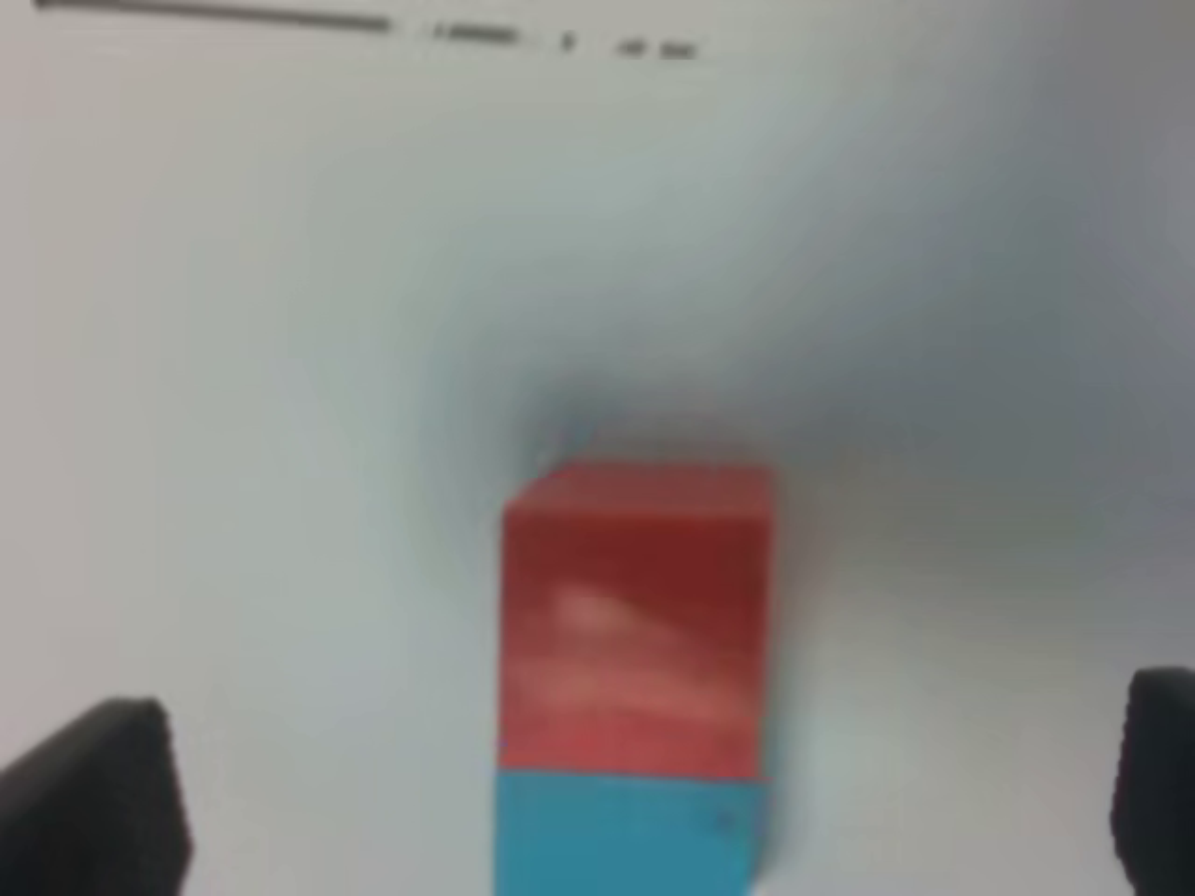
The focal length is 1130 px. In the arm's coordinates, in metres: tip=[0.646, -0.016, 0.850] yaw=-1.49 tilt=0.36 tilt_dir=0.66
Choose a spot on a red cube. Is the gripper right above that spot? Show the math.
Red cube: at (665, 551)
Going straight down, the gripper lands at: (696, 573)
Offset right in the image: about 0.000 m
Offset up in the image: about 0.012 m
Image right, in the arm's axes = (cos(yaw), sin(yaw)) = (cos(-1.49), sin(-1.49)) = (0.081, -0.997)
Image up, in the arm's axes = (-sin(yaw), cos(yaw)) = (0.997, 0.081)
Move = offset right * image right + offset up * image up = 0.000 * (0.081, -0.997) + 0.012 * (0.997, 0.081) = (0.012, 0.001) m
Target = tip + move = (0.646, -0.016) + (0.012, 0.001) = (0.658, -0.015) m
Distance to move = sqrt(0.012^2 + 0.001^2) = 0.012 m
Lined up (within 0.02 m)? 0.012 < 0.02, so yes
